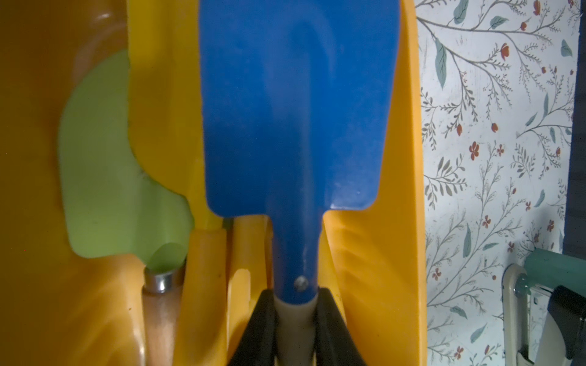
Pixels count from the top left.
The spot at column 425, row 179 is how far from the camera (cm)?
18.9 cm
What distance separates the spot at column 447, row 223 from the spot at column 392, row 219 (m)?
0.142 m
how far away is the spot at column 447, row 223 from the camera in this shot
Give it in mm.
204 mm
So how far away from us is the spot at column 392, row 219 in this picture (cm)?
10.8 cm
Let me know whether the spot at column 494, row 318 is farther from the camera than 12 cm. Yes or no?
yes
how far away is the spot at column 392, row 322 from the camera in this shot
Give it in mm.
118 mm
